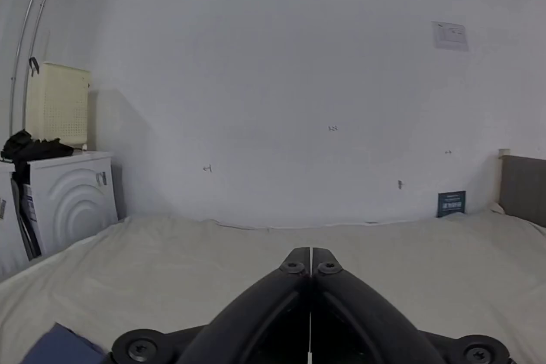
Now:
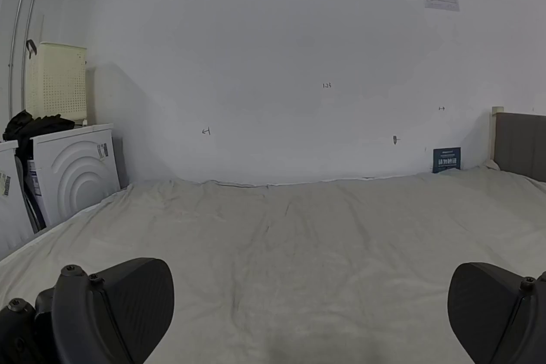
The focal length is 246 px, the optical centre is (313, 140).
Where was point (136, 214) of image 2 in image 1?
[133, 252]
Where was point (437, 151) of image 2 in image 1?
[442, 195]
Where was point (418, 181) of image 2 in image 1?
[421, 227]
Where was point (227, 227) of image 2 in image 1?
[227, 276]
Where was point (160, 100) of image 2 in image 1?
[162, 132]
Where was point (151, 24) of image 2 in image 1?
[156, 53]
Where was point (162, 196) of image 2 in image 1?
[160, 233]
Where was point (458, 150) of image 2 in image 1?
[463, 194]
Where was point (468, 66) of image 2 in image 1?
[475, 108]
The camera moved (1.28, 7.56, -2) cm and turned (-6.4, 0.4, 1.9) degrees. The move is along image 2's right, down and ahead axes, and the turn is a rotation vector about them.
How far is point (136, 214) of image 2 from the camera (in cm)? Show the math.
Same point in image 1: (133, 252)
Lens distortion: too large to triangulate
Depth ~ 72.5 cm
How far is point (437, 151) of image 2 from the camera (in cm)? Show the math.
Same point in image 1: (442, 195)
Lens distortion: too large to triangulate
Depth ~ 122.1 cm
